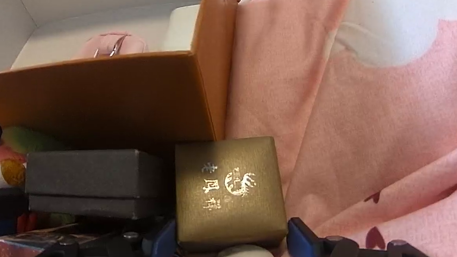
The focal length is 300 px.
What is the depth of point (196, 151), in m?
0.164
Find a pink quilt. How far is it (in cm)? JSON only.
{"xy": [393, 60], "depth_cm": 14.7}
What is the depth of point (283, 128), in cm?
20.8
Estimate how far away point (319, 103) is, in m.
0.186
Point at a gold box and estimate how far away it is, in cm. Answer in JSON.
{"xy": [229, 191], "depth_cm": 15.4}
